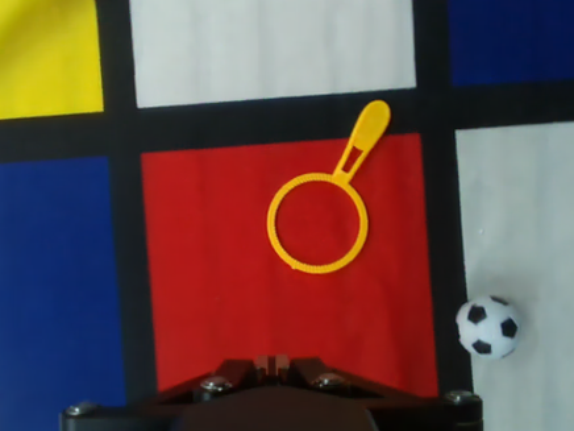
[INFO] measured depth of the point at (171, 77): 0.355 metres.
[INFO] measured depth of the point at (290, 104): 0.354 metres.
[INFO] measured depth of the point at (262, 146): 0.356 metres.
[INFO] measured depth of the point at (414, 318): 0.359 metres.
[INFO] measured depth of the point at (518, 73): 0.349 metres.
[INFO] measured depth of the point at (407, 13): 0.349 metres.
